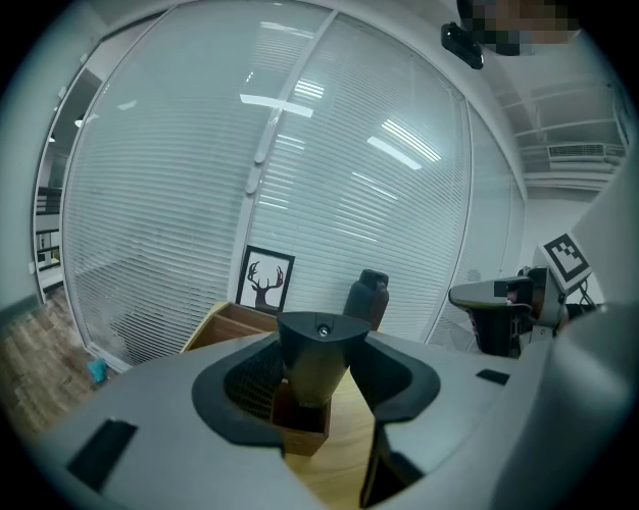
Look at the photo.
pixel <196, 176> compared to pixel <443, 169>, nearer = pixel <196, 176>
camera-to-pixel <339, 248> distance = 56.1 centimeters
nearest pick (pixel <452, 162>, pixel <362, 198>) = pixel <362, 198>
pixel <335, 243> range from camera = 55.3 centimeters
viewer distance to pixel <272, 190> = 46.3 centimeters
